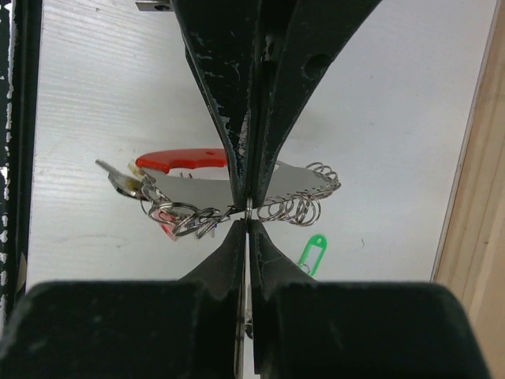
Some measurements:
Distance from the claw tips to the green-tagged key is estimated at 18 cm.
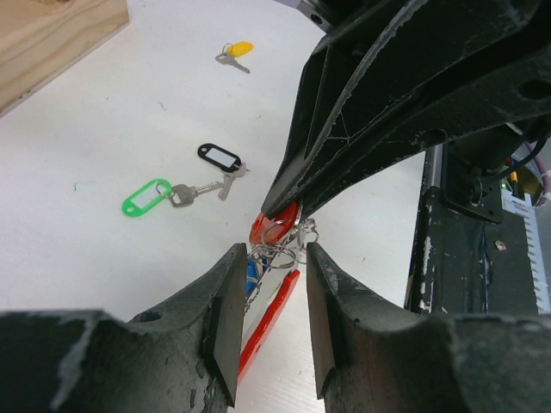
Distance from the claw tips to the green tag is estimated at 20 cm.
